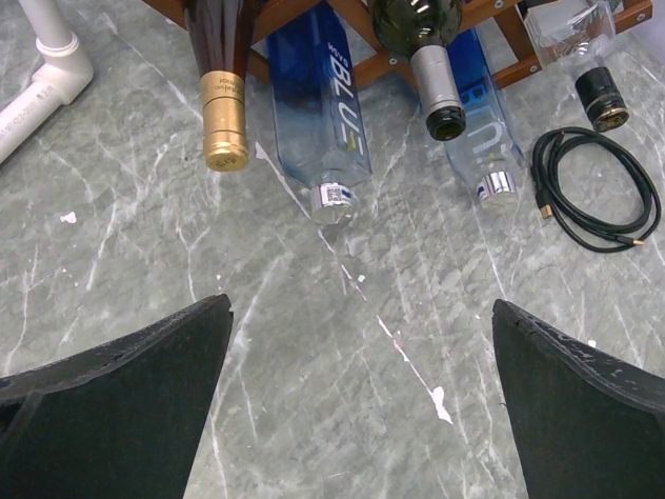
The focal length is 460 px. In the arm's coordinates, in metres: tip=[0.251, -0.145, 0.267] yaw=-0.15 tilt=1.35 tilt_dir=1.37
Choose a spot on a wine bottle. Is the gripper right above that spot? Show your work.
Wine bottle: pixel (220, 20)
Spot straight below the gripper: (302, 409)
Error right in the image ≈ -0.090 m
Error up in the image ≈ 0.238 m
Image right, in the arm's axes = (cos(yaw), sin(yaw)) = (cos(-0.15), sin(-0.15)) = (0.989, -0.149)
Image up, in the arm's axes = (-sin(yaw), cos(yaw)) = (0.149, 0.989)
Move = error right × image right + error up × image up = -0.090 × (0.989, -0.149) + 0.238 × (0.149, 0.989) = (-0.054, 0.249) m
Target = tip + move = (0.251, -0.145) + (-0.054, 0.249) = (0.197, 0.104) m
Length of the move = √((-0.054)² + 0.249²) = 0.255 m
Lined up (within 0.02 m)? 0.255 ≥ 0.02, so no
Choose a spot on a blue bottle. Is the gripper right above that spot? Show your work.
Blue bottle: pixel (486, 158)
Spot straight below the gripper: (302, 409)
Error right in the image ≈ 0.135 m
Error up in the image ≈ 0.202 m
Image right, in the arm's axes = (cos(yaw), sin(yaw)) = (cos(-0.15), sin(-0.15)) = (0.989, -0.149)
Image up, in the arm's axes = (-sin(yaw), cos(yaw)) = (0.149, 0.989)
Move = error right × image right + error up × image up = 0.135 × (0.989, -0.149) + 0.202 × (0.149, 0.989) = (0.164, 0.180) m
Target = tip + move = (0.251, -0.145) + (0.164, 0.180) = (0.415, 0.035) m
Length of the move = √(0.164² + 0.180²) = 0.244 m
Lined up (within 0.02 m)? 0.244 ≥ 0.02, so no
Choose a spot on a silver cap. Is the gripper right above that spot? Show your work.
Silver cap: pixel (331, 195)
Spot straight below the gripper: (302, 409)
Error right in the image ≈ 0.003 m
Error up in the image ≈ 0.151 m
Image right, in the arm's axes = (cos(yaw), sin(yaw)) = (cos(-0.15), sin(-0.15)) = (0.989, -0.149)
Image up, in the arm's axes = (-sin(yaw), cos(yaw)) = (0.149, 0.989)
Move = error right × image right + error up × image up = 0.003 × (0.989, -0.149) + 0.151 × (0.149, 0.989) = (0.025, 0.149) m
Target = tip + move = (0.251, -0.145) + (0.025, 0.149) = (0.276, 0.004) m
Length of the move = √(0.025² + 0.149²) = 0.151 m
Lined up (within 0.02 m)? 0.151 ≥ 0.02, so no
